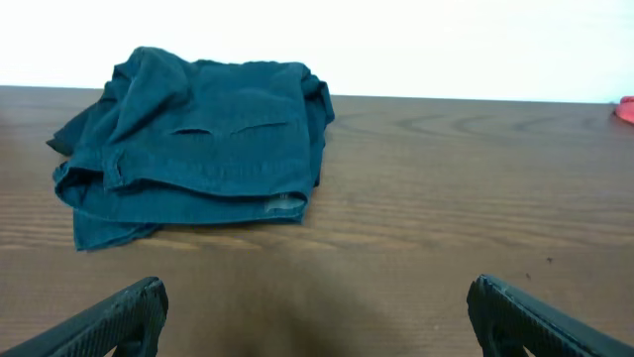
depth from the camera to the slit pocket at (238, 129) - 12.8 in
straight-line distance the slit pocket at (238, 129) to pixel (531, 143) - 17.7 in
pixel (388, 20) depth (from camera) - 20.3 in
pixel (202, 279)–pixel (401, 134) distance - 13.8 in
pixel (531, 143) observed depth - 19.7 in
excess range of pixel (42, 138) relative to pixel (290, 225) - 3.7 in
